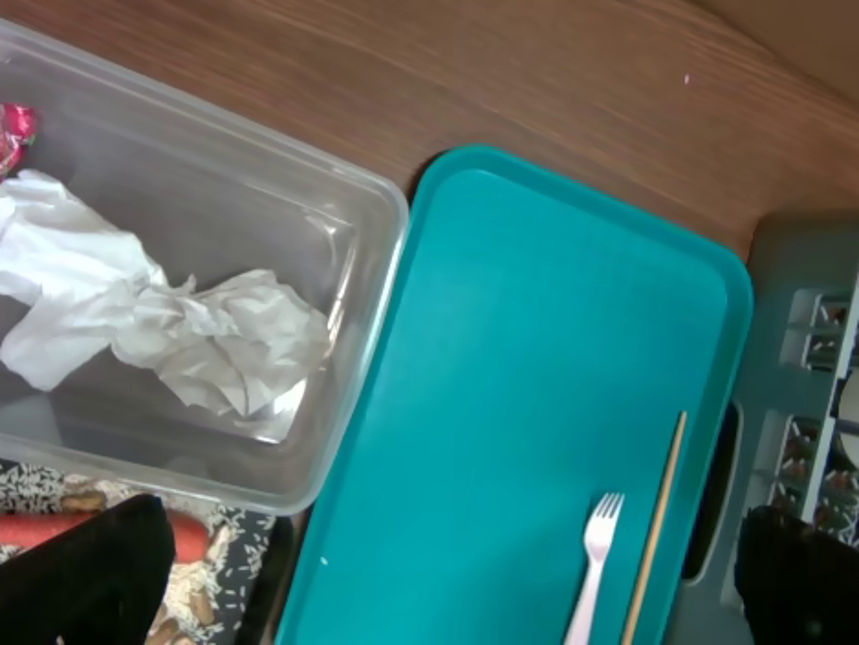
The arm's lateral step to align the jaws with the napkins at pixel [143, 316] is 179 millimetres left.
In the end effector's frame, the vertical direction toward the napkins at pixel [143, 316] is down.
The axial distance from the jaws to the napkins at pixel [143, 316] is 233 millimetres.
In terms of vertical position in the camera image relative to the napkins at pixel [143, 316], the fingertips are further down.
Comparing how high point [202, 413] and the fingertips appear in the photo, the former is higher.
